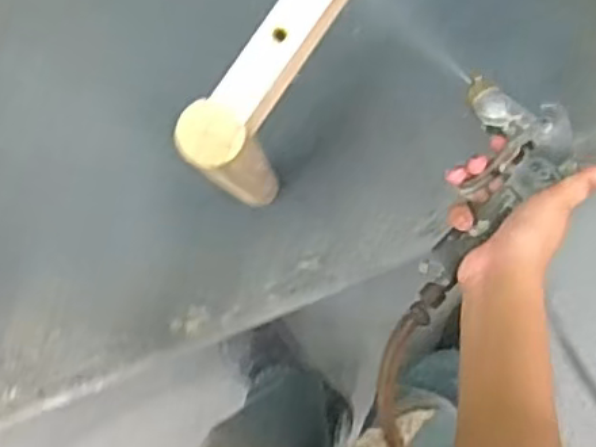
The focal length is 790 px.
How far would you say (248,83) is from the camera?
0.478m

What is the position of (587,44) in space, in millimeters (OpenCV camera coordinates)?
(324, -200, 834)

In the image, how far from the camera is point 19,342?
0.940 meters

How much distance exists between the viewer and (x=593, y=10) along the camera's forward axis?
0.825 meters

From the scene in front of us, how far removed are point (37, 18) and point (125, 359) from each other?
1.307 ft

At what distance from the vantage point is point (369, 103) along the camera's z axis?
0.873m

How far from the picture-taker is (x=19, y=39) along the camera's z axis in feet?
3.087

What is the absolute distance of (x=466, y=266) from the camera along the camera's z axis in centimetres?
55.3

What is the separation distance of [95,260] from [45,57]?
0.239 meters

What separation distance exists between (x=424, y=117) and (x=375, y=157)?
7.1cm

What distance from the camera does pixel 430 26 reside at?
2.795 ft

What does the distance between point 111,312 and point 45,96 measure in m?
0.257

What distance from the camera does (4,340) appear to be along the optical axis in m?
0.937

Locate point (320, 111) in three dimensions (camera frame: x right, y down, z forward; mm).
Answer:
(28, -125, 874)

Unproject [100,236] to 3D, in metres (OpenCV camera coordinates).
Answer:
(-0.216, 0.009, 0.952)

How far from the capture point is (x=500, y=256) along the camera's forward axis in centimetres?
53.1
